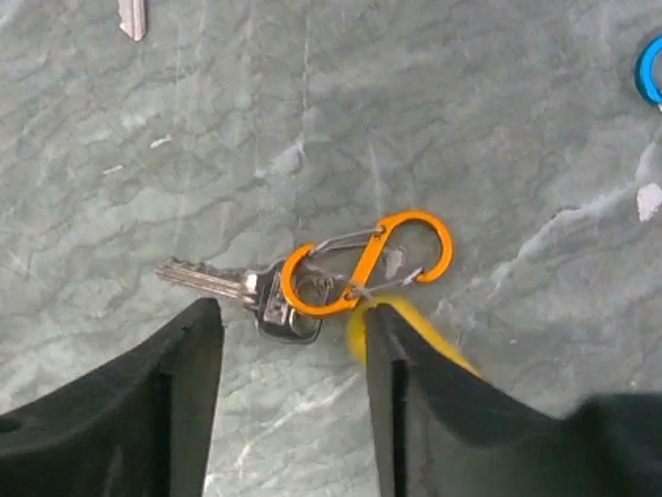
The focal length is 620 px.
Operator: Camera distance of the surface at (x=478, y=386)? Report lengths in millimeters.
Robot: 92 mm
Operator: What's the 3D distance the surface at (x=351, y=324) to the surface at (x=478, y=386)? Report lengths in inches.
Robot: 3.8 in
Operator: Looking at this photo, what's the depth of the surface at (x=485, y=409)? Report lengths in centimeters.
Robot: 8.2 cm
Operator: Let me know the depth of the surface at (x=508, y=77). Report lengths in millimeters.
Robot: 185 mm
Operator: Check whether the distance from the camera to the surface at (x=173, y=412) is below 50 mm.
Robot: nope
